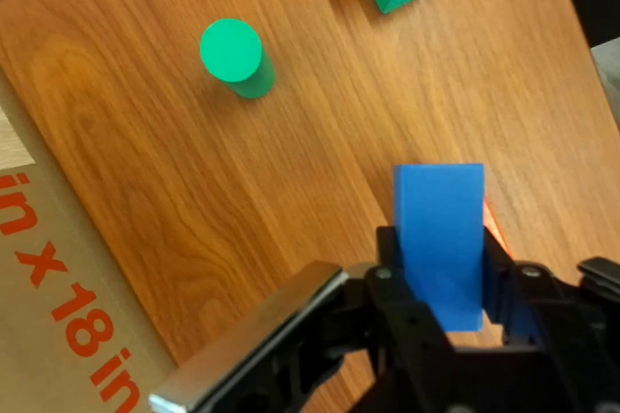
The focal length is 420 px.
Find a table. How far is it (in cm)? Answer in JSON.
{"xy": [315, 172], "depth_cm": 28.8}
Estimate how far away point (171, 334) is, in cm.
29.1
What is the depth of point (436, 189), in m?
0.15
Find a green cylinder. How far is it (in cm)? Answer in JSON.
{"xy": [237, 58], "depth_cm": 21.0}
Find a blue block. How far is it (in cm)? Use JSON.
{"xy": [440, 213], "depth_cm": 15.2}
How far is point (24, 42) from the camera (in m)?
0.26
